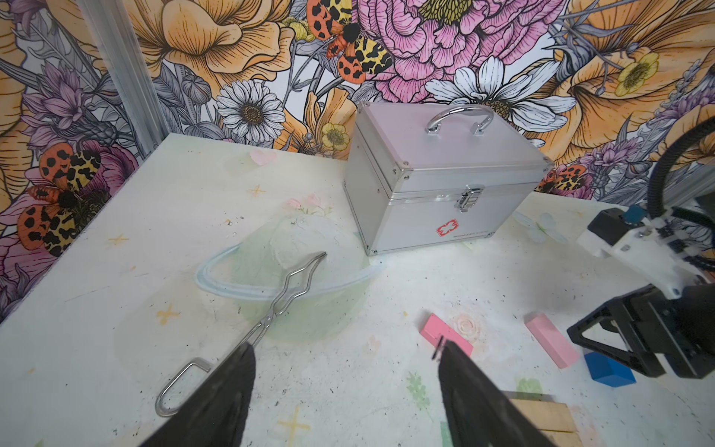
Which half of the picture (right or left) would you mask so that the small blue block at (609, 373) disappears?
Options: right | left
Answer: right
If you rotated this photo by 180 degrees, would the pink brick at (557, 346) be the lower of the two, compared with the handle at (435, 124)?
Options: yes | no
Answer: no
Should a hand pushing the small blue block at (609, 373) toward the gripper rest on its left side, camera's view?
Options: no | yes
Answer: no
If the pink brick at (557, 346) tows the handle behind it, which way is the pair heading in the image, right or left?
Options: right | left
Answer: right
On the horizontal interval spanning the centers of the pink brick at (557, 346) and the handle, which end, left or right, is the handle at?
Options: right | left
Answer: left
In a top-to-bottom list of what's in the photo, would the handle be placed ahead of the small blue block at (609, 373)?
Options: no | yes
Answer: yes
